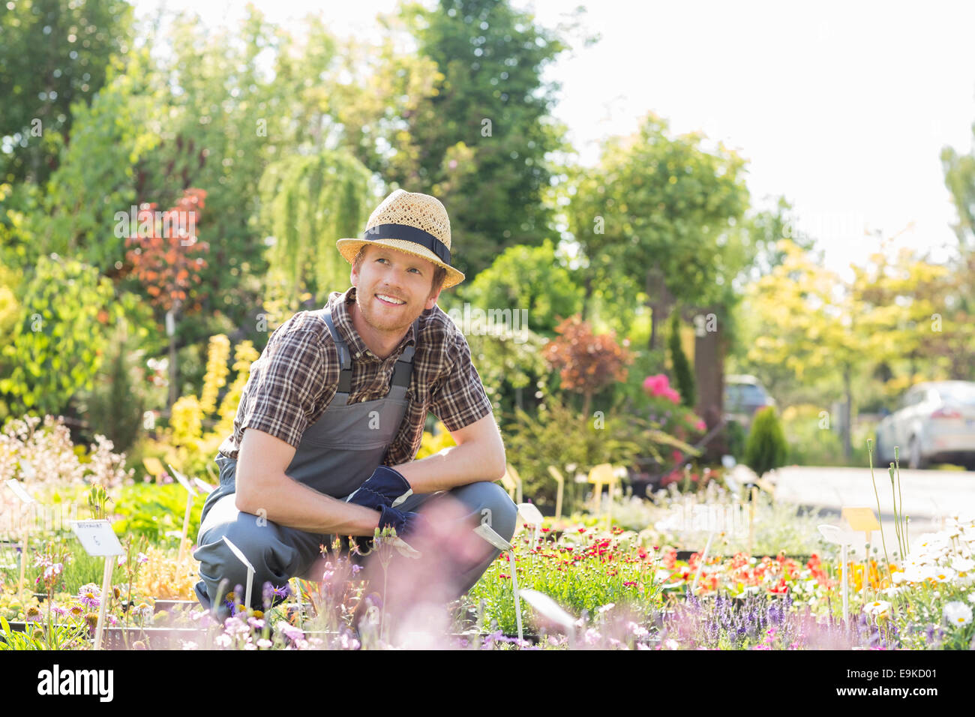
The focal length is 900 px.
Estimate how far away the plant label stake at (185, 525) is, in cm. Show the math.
Edges: (169, 464), (178, 565)
Actual span ≈ 36.2 cm
Apparent span = sqrt((178 - 169)^2 + (565 - 464)^2) = 101 px
Depth = focal length * actual span / apparent span = 900 * 36.2 / 101 = 322.6 cm
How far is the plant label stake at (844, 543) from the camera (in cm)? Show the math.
Edges: (820, 524), (848, 627)
Actual span ≈ 29.9 cm
Apparent span = sqrt((848 - 820)^2 + (627 - 524)^2) = 107 px
Depth = focal length * actual span / apparent span = 900 * 29.9 / 107 = 251.5 cm
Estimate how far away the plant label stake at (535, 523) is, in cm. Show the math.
Edges: (517, 504), (536, 549)
Actual span ≈ 14.8 cm
Apparent span = sqrt((536 - 517)^2 + (549 - 504)^2) = 49 px
Depth = focal length * actual span / apparent span = 900 * 14.8 / 49 = 271.8 cm
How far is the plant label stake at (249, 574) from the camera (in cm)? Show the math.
Edges: (225, 536), (250, 611)
Actual span ≈ 19.2 cm
Apparent span = sqrt((250 - 225)^2 + (611 - 536)^2) = 79 px
Depth = focal length * actual span / apparent span = 900 * 19.2 / 79 = 218.7 cm
